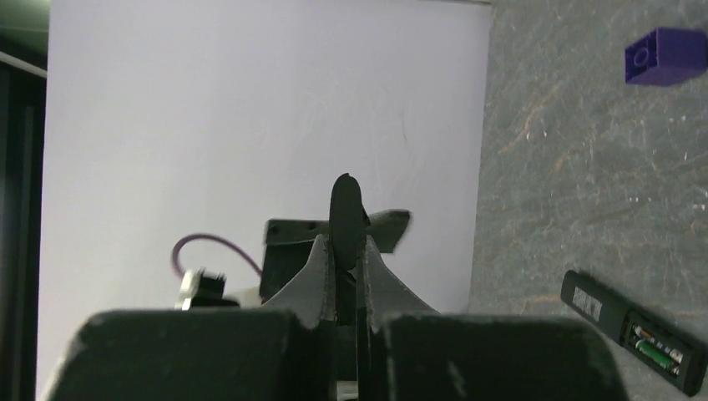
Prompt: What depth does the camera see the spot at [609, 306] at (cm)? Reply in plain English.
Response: 33.7 centimetres.

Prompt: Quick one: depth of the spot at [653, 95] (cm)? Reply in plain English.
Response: 32.3 centimetres.

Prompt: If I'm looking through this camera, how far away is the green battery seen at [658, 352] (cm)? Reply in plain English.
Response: Looks like 28.8 centimetres.

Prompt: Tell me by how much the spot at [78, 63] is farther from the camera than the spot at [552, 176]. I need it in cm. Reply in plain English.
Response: It's 29.7 centimetres farther away.

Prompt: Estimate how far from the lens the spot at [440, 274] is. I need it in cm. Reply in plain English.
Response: Maybe 80.5 centimetres.

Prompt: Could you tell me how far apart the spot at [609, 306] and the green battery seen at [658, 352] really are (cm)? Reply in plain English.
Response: Roughly 5.4 centimetres in a straight line.

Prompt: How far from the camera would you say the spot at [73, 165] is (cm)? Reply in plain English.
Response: Maybe 77.3 centimetres.

